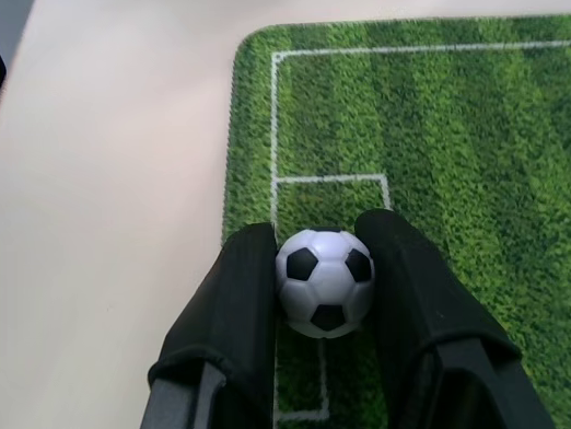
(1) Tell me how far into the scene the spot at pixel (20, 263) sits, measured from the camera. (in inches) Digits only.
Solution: 4.4
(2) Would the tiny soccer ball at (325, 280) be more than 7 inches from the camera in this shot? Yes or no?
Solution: No.
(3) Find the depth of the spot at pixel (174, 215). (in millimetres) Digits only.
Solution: 115
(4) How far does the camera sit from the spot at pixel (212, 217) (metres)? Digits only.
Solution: 0.113
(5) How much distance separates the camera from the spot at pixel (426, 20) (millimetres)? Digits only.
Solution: 141
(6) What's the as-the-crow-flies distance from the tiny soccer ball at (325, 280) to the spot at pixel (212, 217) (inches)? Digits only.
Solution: 1.8
